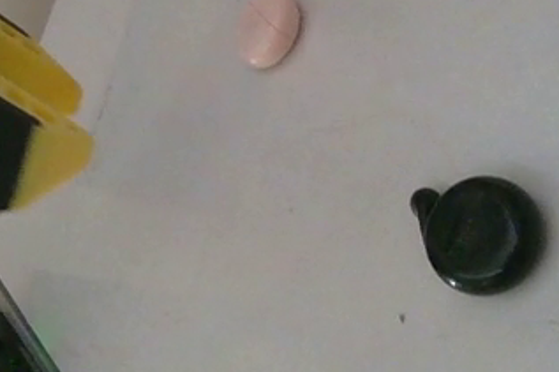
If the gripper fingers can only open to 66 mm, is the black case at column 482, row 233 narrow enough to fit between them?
Yes
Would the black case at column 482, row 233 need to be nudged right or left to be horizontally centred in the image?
Left
